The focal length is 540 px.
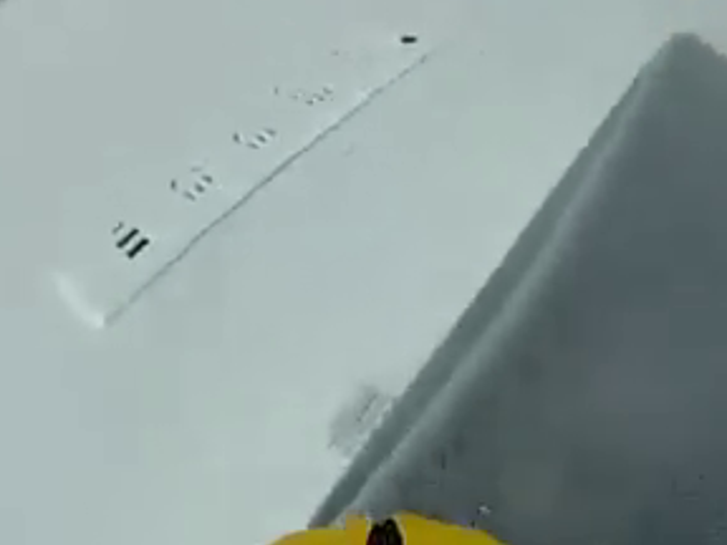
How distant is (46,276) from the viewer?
23.4cm

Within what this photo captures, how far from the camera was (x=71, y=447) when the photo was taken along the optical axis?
0.597 feet

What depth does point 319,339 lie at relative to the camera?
0.649 feet

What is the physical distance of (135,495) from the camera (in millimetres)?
169

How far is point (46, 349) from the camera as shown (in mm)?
210

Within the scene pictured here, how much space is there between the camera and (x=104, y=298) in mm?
221

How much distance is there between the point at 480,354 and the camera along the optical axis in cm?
17.5

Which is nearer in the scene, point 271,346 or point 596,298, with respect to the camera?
point 596,298

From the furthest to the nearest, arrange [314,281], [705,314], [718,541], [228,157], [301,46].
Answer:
[301,46] > [228,157] > [314,281] > [705,314] > [718,541]

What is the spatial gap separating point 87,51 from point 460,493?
1.379 ft

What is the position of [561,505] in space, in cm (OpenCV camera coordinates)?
(5.6, 6.8, 13.7)

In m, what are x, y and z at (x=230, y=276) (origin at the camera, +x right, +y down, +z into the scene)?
(-0.056, 0.002, 0.220)

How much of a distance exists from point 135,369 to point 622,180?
21.7 centimetres

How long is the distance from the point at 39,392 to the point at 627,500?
0.229 metres

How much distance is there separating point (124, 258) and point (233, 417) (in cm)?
10.1

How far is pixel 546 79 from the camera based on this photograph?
0.274 meters

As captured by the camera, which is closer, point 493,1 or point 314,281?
point 314,281

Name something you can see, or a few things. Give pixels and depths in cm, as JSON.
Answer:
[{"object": "grey towel", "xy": [705, 346], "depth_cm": 15.7}, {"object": "white power strip", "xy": [251, 140], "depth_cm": 26.9}]
